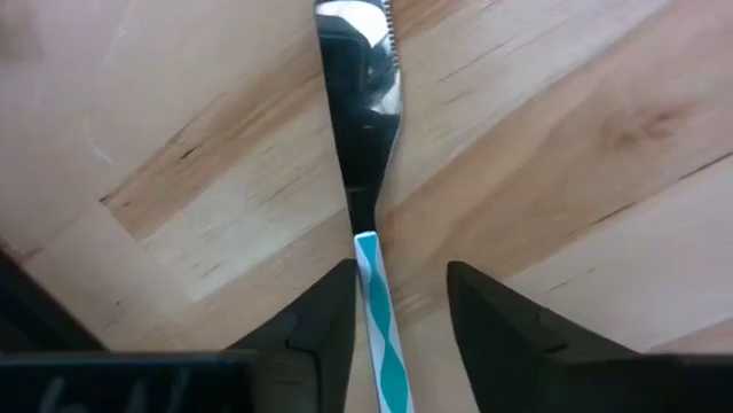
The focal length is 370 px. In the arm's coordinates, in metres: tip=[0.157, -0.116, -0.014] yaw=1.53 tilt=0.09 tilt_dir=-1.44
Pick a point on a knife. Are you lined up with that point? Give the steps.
Knife: at (352, 21)
Where the gripper would land: (404, 274)
Offset right in the image ≈ -0.013 m
Offset up in the image ≈ 0.068 m
Image right, in the arm's axes = (cos(yaw), sin(yaw)) = (cos(1.53), sin(1.53)) = (0.041, 0.999)
Image up, in the arm's axes = (-sin(yaw), cos(yaw)) = (-0.999, 0.041)
Move = offset right × image right + offset up × image up = -0.013 × (0.041, 0.999) + 0.068 × (-0.999, 0.041) = (-0.068, -0.010) m
Goal = tip + move = (0.157, -0.116) + (-0.068, -0.010) = (0.089, -0.126) m
Length of the move = √((-0.068)² + (-0.010)²) = 0.069 m
Lined up (within 0.02 m)? 0.069 ≥ 0.02, so no
